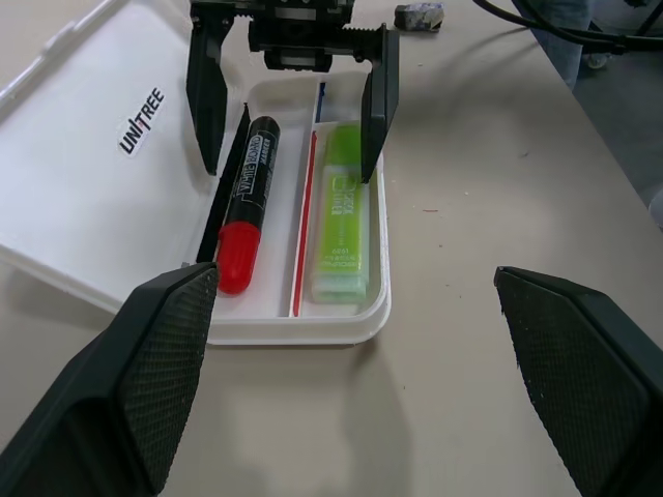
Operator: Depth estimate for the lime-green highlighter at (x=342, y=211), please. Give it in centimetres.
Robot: 18.8 cm, roughly.
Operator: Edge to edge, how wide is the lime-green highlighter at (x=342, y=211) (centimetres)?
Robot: Approximately 2.1 cm.
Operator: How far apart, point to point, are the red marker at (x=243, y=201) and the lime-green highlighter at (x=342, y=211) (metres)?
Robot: Roughly 0.049 m in a straight line.
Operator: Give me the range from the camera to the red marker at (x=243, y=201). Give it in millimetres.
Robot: The depth is 199 mm.
